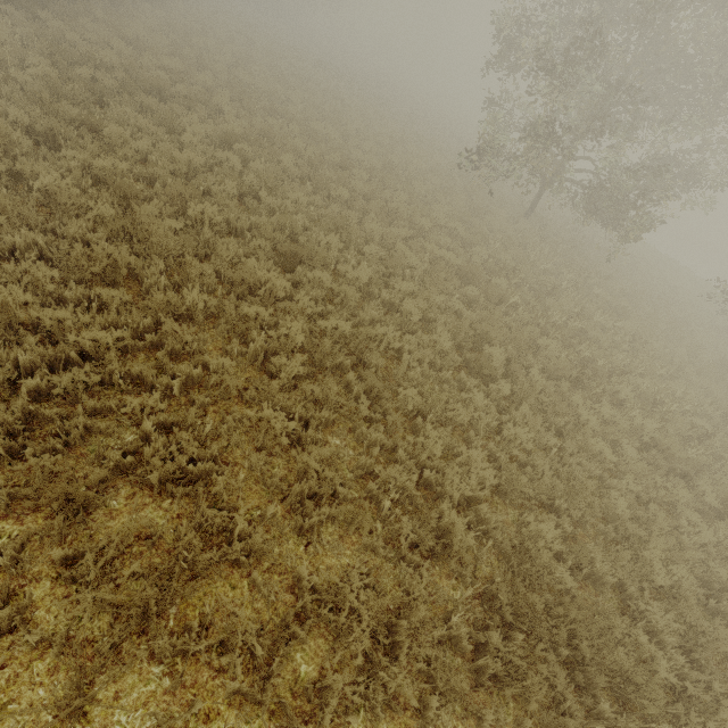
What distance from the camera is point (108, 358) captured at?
174 inches

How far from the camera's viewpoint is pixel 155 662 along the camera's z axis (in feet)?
9.93

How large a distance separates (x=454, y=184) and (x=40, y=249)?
59.7 ft

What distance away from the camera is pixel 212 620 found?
10.7ft

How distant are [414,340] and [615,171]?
13.7 metres

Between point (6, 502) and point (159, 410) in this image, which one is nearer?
point (6, 502)

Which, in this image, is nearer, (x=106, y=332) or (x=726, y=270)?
(x=106, y=332)

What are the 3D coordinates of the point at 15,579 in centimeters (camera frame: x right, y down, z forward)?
(-292, 180, 305)

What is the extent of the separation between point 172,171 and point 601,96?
15.3m

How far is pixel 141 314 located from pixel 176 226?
2.39m

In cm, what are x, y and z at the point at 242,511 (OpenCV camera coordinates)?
(-119, 145, 359)

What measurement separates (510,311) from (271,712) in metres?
9.83

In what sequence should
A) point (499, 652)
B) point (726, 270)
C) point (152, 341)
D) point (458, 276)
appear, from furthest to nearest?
1. point (726, 270)
2. point (458, 276)
3. point (152, 341)
4. point (499, 652)

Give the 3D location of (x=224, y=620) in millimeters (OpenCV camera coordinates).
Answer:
(-1296, 2385, 3385)

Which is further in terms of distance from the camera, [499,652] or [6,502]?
[499,652]

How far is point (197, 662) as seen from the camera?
10.2 ft

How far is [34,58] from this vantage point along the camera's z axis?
9172 millimetres

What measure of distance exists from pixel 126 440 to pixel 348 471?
2687 mm

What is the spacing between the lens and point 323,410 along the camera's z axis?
4957 mm

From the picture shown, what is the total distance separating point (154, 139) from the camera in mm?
9094

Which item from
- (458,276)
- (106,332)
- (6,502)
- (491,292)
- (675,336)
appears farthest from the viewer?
(675,336)

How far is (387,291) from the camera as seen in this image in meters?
8.39

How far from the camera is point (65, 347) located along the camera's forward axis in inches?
166
